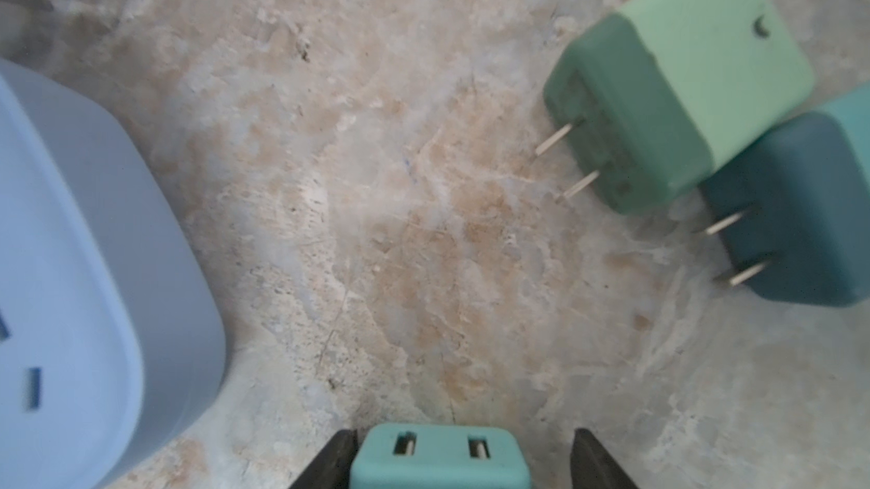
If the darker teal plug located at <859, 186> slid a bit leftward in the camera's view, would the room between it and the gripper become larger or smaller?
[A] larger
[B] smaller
B

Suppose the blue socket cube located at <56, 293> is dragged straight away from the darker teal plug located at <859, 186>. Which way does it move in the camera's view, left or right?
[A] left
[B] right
A

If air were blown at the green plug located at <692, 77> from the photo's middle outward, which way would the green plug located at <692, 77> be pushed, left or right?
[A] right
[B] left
A

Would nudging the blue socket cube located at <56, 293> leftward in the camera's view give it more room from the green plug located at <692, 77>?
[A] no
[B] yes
B

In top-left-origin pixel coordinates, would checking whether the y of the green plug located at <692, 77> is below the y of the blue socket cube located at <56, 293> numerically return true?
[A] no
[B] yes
B

